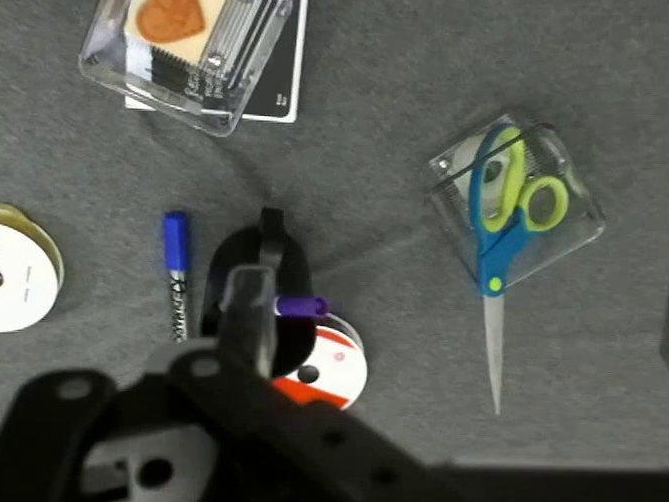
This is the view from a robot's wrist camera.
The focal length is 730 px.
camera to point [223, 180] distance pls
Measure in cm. Roughly 56.9 cm
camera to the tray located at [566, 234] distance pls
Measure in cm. Roughly 55.2 cm
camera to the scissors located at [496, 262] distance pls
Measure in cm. Roughly 52.8 cm
